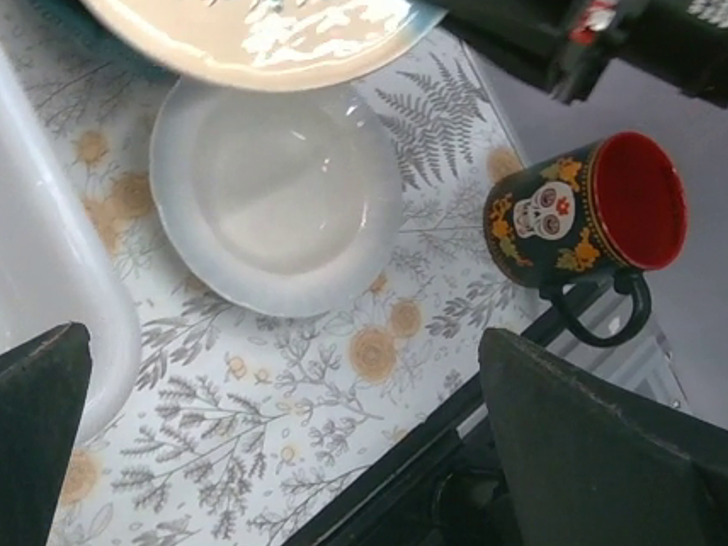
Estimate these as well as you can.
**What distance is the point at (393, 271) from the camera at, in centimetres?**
51.2 cm.

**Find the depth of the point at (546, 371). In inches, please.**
4.6 in.

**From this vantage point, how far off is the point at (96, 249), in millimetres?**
272 mm.

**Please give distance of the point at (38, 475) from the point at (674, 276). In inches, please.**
24.4 in.

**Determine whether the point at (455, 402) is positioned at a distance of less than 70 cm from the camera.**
Yes.

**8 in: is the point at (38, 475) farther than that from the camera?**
No.

